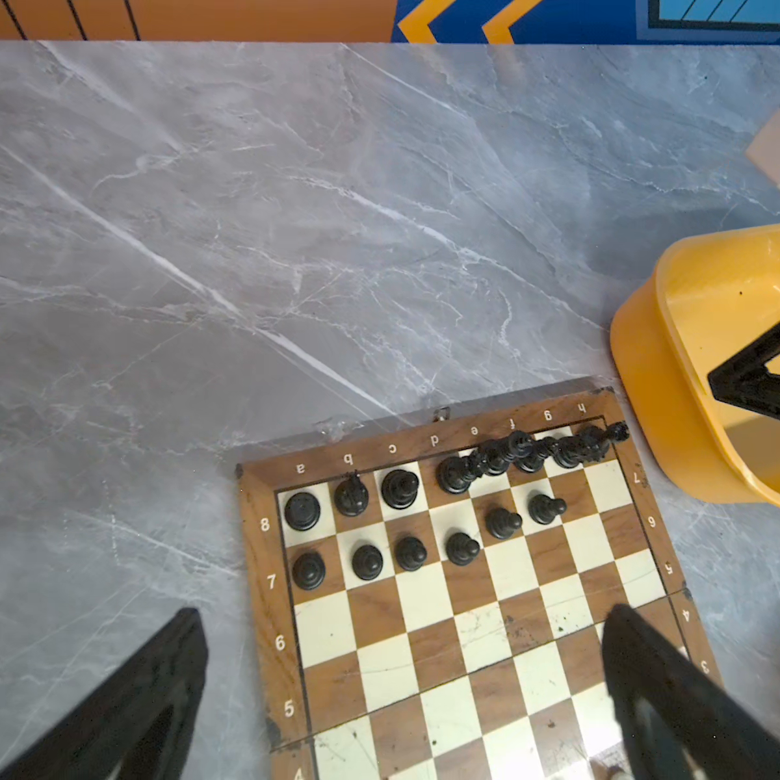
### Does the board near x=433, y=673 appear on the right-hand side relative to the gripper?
yes

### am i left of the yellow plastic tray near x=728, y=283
yes

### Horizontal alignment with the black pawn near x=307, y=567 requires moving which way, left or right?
left

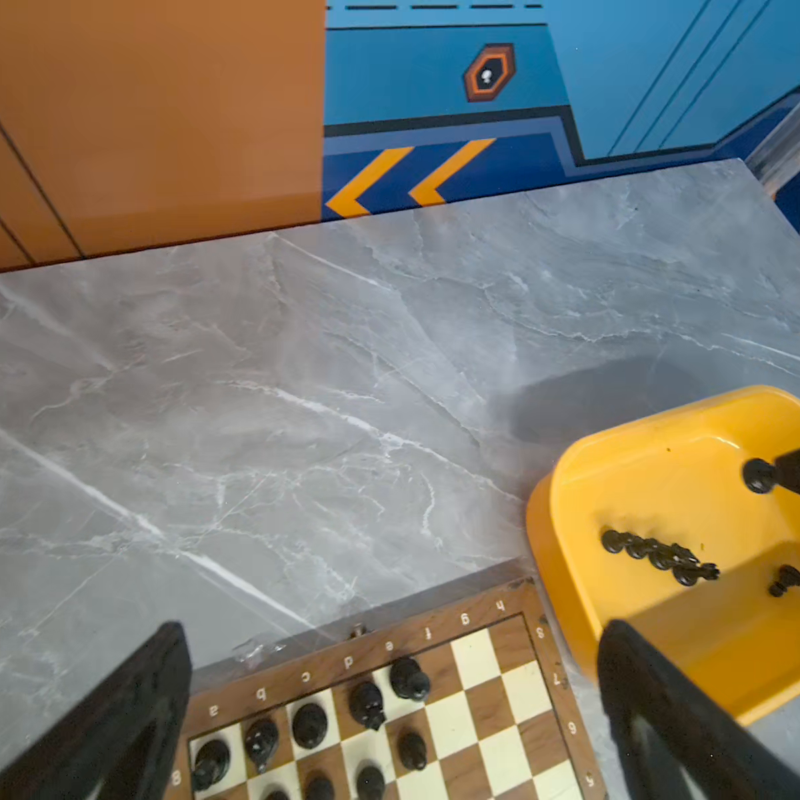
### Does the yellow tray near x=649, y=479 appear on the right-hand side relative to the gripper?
yes

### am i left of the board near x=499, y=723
yes

